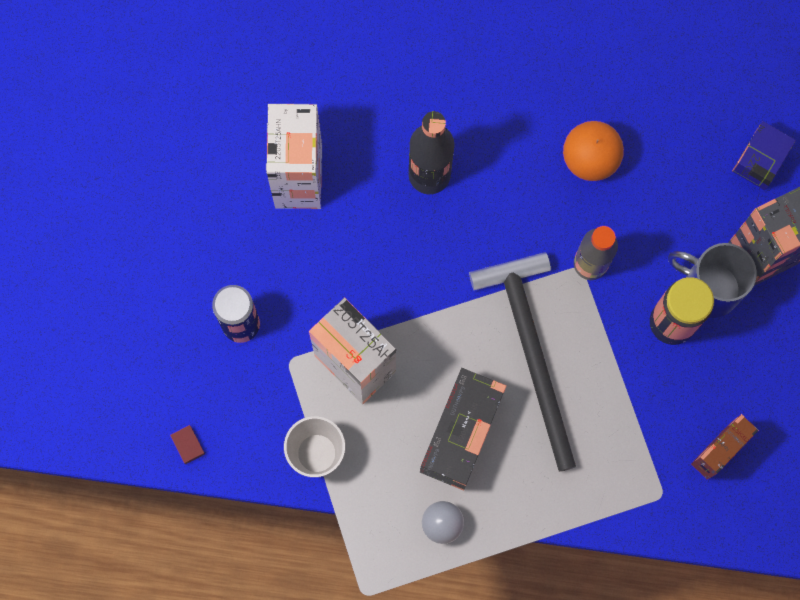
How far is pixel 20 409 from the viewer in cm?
231.1

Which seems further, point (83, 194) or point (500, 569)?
point (500, 569)

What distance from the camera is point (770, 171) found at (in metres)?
2.346

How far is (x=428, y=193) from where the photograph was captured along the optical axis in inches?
93.54

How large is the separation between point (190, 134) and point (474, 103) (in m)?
0.407

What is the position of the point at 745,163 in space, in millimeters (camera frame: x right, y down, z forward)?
(481, -190, 2349)

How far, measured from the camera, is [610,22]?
2.439 m

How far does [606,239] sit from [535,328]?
0.589ft

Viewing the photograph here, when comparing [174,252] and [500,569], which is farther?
[500,569]

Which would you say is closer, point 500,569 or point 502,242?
point 502,242

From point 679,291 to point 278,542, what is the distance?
0.977m

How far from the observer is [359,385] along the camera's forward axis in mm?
2170

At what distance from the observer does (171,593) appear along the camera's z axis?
112.14 inches

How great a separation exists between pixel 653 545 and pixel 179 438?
2.158ft

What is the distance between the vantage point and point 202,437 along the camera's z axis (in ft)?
7.560

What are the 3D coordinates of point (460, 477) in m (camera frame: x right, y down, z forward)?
(0.080, 0.234, 2.222)

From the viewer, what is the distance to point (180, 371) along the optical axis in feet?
7.625
